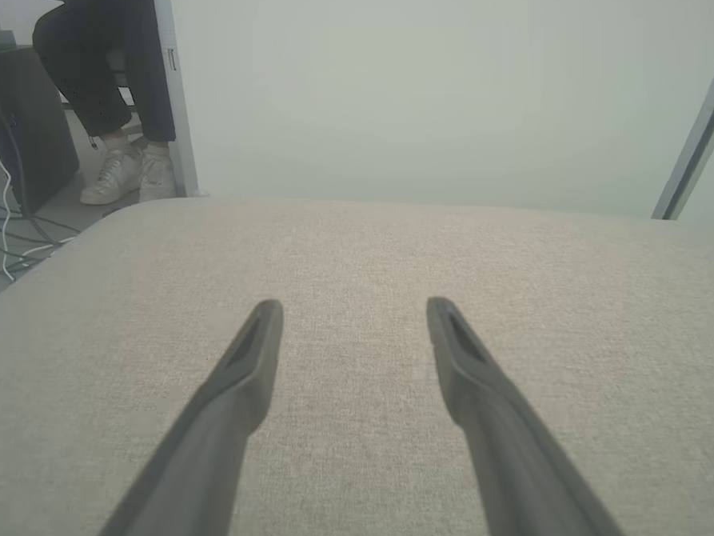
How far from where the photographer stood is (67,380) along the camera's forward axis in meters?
0.241

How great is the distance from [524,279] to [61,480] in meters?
0.334

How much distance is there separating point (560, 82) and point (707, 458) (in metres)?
0.642

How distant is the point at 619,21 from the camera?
60.9cm

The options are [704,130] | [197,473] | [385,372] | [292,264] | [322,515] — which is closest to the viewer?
[197,473]

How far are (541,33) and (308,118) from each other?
1.359ft

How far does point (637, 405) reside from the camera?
0.233 meters

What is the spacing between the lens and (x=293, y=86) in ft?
2.212

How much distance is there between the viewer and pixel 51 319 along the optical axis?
286 millimetres

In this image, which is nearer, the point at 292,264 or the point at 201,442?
the point at 201,442

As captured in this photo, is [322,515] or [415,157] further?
[415,157]

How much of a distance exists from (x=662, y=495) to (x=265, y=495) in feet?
0.643

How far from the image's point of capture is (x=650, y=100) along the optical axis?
676 millimetres

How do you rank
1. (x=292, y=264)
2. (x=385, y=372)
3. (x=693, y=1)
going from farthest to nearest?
(x=693, y=1)
(x=292, y=264)
(x=385, y=372)

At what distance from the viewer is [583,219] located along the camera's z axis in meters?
0.456

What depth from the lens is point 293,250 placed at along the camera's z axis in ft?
1.205

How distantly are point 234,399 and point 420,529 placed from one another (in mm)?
150

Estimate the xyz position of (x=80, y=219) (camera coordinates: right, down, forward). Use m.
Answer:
(-1.034, -0.181, 1.460)

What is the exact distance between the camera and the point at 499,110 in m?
0.690

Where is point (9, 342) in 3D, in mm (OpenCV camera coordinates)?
(-239, 52, 267)

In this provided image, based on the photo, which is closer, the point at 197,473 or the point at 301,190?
the point at 197,473

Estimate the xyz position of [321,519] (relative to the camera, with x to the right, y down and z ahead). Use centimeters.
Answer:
(-1.6, 11.5, 18.3)

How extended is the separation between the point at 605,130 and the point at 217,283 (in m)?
0.736
